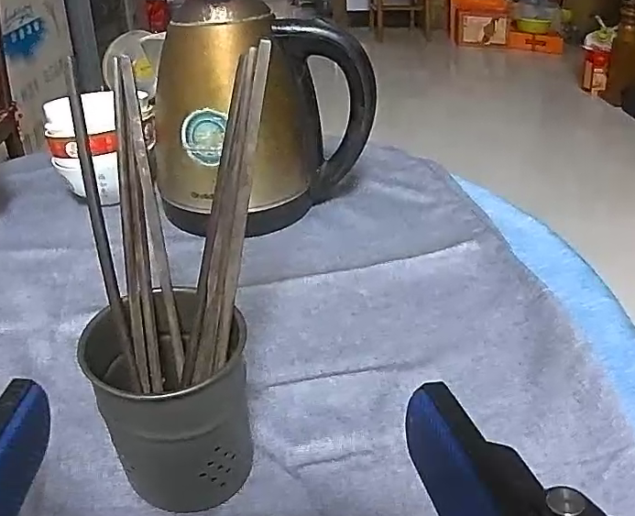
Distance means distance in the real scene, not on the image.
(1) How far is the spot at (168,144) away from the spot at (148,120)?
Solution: 0.08m
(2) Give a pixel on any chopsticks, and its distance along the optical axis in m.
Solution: (223,244), 0.28m
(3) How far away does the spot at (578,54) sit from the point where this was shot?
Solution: 3.82m
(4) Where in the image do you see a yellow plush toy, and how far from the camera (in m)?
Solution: not in this picture
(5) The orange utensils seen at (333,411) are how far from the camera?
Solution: orange utensils not visible
